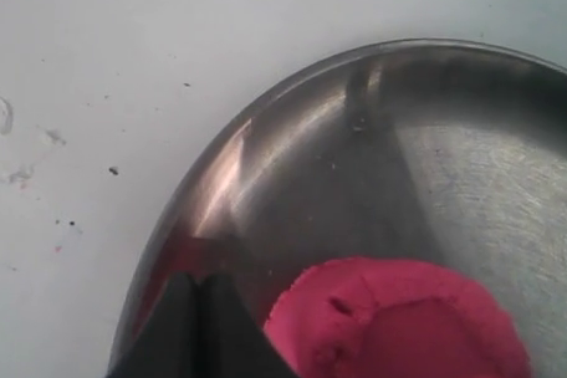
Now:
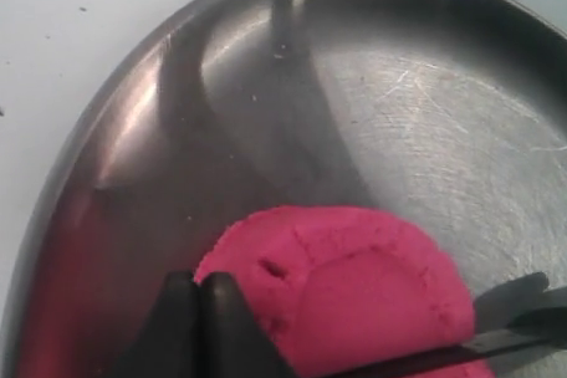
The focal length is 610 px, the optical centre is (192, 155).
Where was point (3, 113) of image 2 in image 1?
[118, 173]
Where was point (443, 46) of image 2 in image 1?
[518, 123]
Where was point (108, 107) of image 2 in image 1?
[205, 171]
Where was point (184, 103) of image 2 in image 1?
[271, 170]
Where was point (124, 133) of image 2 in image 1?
[219, 193]
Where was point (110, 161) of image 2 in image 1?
[206, 216]
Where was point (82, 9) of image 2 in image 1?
[186, 84]
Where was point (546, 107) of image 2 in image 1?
out of view
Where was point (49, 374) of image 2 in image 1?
out of view
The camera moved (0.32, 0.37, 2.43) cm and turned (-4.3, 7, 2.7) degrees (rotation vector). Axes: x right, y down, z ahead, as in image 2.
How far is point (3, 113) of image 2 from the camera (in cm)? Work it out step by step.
Same point in image 1: (118, 173)
Lens distortion: small
With the camera's turn undone = (118, 173) rotated by (4.3, -7, -2.7) degrees = (41, 132)
Disparity in x = 41 − 3 = 38 px
Pixels from centre = 41 − 192 = -151 px
Depth = (focal length × move right − pixels from centre × move ahead) / disparity = (610 × 0.32 − (-151) × 2.43) / 38 = (195.2 − (-366.93)) / 38 = 562.13 / 38 = 14.8 cm
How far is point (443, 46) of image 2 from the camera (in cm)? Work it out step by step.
Same point in image 1: (518, 123)
Lens distortion: small
With the camera's turn undone = (518, 123) rotated by (4.3, -7, -2.7) degrees = (427, 67)
Disparity in y = 67 − 46 = 21 px
Pixels from centre = 67 − 155 = -88 px
Depth = (focal length × move down − pixels from centre × move ahead) / disparity = (610 × 0.37 − (-88) × 2.43) / 21 = (225.7 − (-213.84)) / 21 = 439.54 / 21 = 20.9 cm
